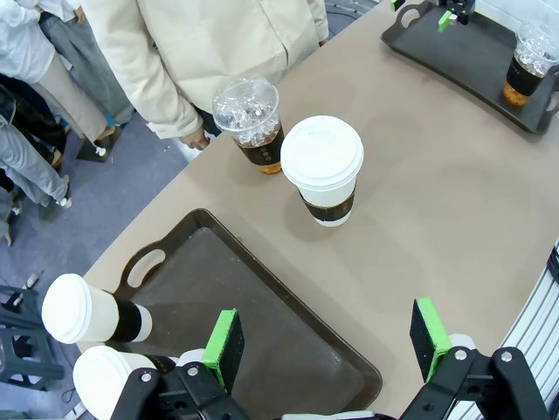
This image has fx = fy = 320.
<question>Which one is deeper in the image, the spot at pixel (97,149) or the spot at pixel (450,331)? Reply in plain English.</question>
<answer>The spot at pixel (97,149), I'd say.</answer>
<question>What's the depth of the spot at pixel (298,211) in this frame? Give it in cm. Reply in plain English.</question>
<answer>Depth: 48.8 cm.</answer>
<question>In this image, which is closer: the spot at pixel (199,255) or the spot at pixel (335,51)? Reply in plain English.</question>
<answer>The spot at pixel (199,255) is the nearer one.</answer>
